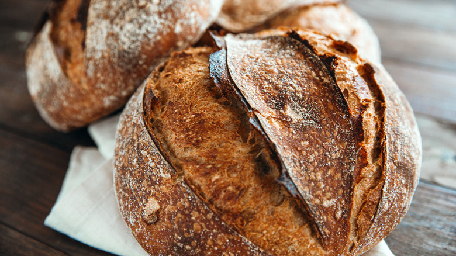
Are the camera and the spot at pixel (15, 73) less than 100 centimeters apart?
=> Yep.
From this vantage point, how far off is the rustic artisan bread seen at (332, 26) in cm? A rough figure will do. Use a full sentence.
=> The camera is separated from the rustic artisan bread seen at (332, 26) by 44 centimeters.
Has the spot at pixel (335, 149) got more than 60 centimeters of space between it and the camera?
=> Nope.
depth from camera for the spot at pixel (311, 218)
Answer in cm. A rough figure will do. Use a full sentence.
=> The camera is separated from the spot at pixel (311, 218) by 30 centimeters.
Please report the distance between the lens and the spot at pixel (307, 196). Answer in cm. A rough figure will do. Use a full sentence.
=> Relative to the camera, the spot at pixel (307, 196) sits at a depth of 30 centimeters.
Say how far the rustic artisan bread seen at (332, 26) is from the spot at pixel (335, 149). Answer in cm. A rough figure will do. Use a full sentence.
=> The 3D distance between the rustic artisan bread seen at (332, 26) and the spot at pixel (335, 149) comes to 18 centimeters.
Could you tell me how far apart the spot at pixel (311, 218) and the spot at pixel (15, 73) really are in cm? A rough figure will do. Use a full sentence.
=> The spot at pixel (311, 218) and the spot at pixel (15, 73) sit about 42 centimeters from each other.
